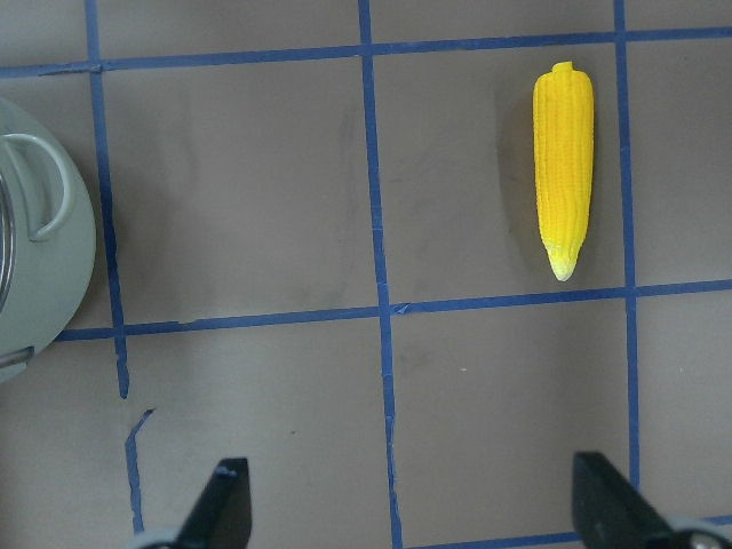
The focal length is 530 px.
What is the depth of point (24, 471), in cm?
49.2
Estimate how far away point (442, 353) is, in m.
0.501
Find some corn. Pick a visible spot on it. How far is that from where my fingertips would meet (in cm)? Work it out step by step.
Where the fingertips would meet: at (407, 467), depth ≈ 16.0 cm
Corn: at (563, 92), depth ≈ 44.4 cm
Ahead = object depth - fingertip depth = 44.4 - 16.0 = 28.4 cm
Right of the fingertips ≈ 15.2 cm
Down from the fingertips ≈ -21.2 cm
Distance = √(ahead² + right² + down²) = √(28.4² + 15.2² + (-21.2)²) = 38.6 cm
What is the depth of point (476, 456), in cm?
51.1
